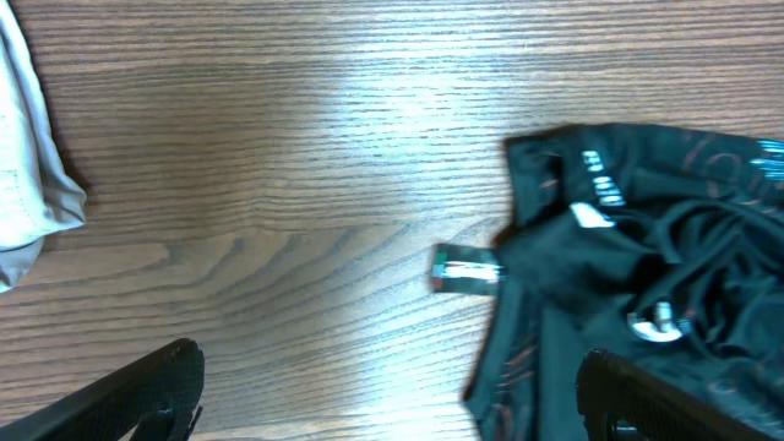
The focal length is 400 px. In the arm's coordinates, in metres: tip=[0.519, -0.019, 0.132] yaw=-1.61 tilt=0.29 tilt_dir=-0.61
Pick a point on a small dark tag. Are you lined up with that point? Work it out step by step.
Small dark tag: pixel (467, 270)
Going straight down, the gripper lands at: (352, 229)
Offset right in the picture ~ 0.069 m
Offset up in the picture ~ -0.027 m
Picture right, in the arm's axes = (cos(yaw), sin(yaw)) = (cos(-1.61), sin(-1.61)) = (-0.039, -0.999)
Picture up, in the arm's axes = (-sin(yaw), cos(yaw)) = (0.999, -0.039)
Move = offset right * picture right + offset up * picture up = 0.069 * (-0.039, -0.999) + (-0.027) * (0.999, -0.039) = (-0.030, -0.068) m
New position = tip + move = (0.519, -0.019) + (-0.030, -0.068) = (0.489, -0.087) m
Length of the move = sqrt((-0.030)**2 + (-0.068)**2) = 0.074 m
Lined up (within 0.02 m)? 0.074 >= 0.02, so no
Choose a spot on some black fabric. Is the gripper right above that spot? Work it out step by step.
Black fabric: pixel (690, 250)
Going straight down, the gripper lands at: (352, 229)
Offset right in the picture ~ 0.213 m
Offset up in the picture ~ -0.016 m
Picture right, in the arm's axes = (cos(yaw), sin(yaw)) = (cos(-1.61), sin(-1.61)) = (-0.039, -0.999)
Picture up, in the arm's axes = (-sin(yaw), cos(yaw)) = (0.999, -0.039)
Move = offset right * picture right + offset up * picture up = 0.213 * (-0.039, -0.999) + (-0.016) * (0.999, -0.039) = (-0.024, -0.212) m
New position = tip + move = (0.519, -0.019) + (-0.024, -0.212) = (0.495, -0.231) m
Length of the move = sqrt((-0.024)**2 + (-0.212)**2) = 0.213 m
Lined up (within 0.02 m)? 0.213 >= 0.02, so no
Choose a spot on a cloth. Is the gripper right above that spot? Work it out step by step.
Cloth: pixel (42, 197)
Going straight down, the gripper lands at: (352, 229)
Offset right in the picture ~ -0.136 m
Offset up in the picture ~ 0.025 m
Picture right, in the arm's axes = (cos(yaw), sin(yaw)) = (cos(-1.61), sin(-1.61)) = (-0.039, -0.999)
Picture up, in the arm's axes = (-sin(yaw), cos(yaw)) = (0.999, -0.039)
Move = offset right * picture right + offset up * picture up = -0.136 * (-0.039, -0.999) + 0.025 * (0.999, -0.039) = (0.030, 0.135) m
New position = tip + move = (0.519, -0.019) + (0.030, 0.135) = (0.549, 0.116) m
Length of the move = sqrt(0.030**2 + 0.135**2) = 0.138 m
Lined up (within 0.02 m)? 0.138 >= 0.02, so no
